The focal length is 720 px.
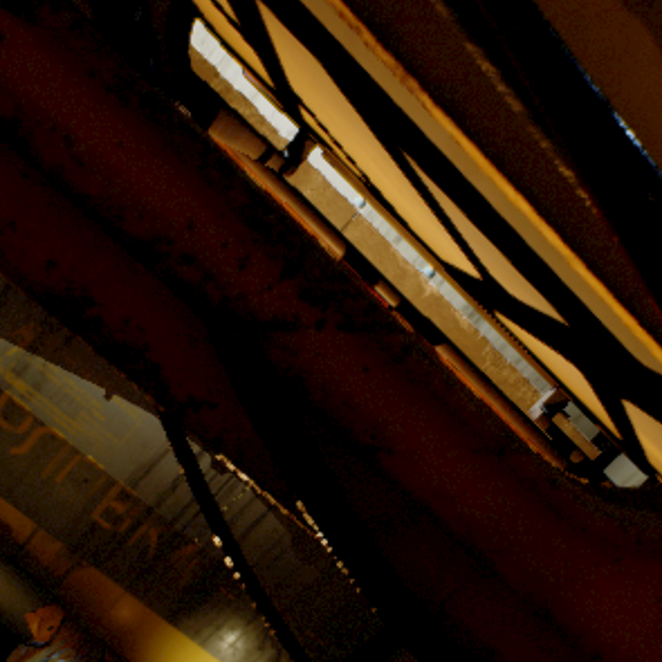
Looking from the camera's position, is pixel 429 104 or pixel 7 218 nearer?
pixel 7 218

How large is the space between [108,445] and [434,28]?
10.3 meters

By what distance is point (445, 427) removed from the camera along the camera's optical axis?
0.58m

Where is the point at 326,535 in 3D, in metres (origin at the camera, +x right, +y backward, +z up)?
(0.00, -0.63, -0.19)

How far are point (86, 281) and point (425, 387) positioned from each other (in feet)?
0.97

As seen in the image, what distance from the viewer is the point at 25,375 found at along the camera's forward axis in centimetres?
1013

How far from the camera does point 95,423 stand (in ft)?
33.5

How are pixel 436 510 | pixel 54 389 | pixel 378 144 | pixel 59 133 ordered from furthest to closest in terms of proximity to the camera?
pixel 54 389 > pixel 378 144 > pixel 436 510 > pixel 59 133

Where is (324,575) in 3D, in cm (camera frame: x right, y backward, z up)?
(-11, -1055, -379)

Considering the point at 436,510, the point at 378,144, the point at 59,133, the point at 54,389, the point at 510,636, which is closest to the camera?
the point at 59,133

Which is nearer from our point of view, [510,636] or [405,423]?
[405,423]

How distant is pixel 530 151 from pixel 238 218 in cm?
30

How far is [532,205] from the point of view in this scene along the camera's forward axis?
2.33 feet

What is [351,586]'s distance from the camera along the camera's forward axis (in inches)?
417

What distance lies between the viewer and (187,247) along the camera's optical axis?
1.84 feet

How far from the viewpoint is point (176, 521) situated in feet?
34.3

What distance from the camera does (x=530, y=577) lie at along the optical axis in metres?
0.60

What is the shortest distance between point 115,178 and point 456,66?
323 mm

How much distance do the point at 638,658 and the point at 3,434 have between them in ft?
35.9

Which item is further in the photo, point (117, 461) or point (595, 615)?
point (117, 461)

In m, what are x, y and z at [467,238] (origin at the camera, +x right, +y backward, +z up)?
(0.28, -1.53, 0.17)

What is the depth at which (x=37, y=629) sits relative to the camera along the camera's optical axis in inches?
372

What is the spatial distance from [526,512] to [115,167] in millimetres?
419
